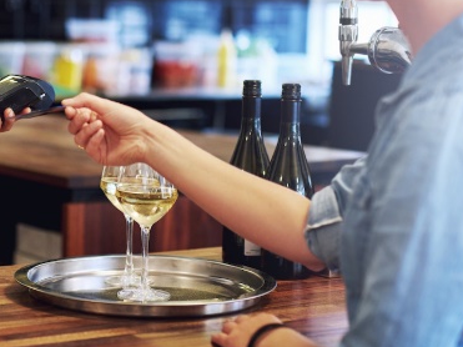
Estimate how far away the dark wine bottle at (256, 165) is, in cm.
219.3
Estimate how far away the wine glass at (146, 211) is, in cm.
188.3
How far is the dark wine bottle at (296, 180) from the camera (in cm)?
211.2
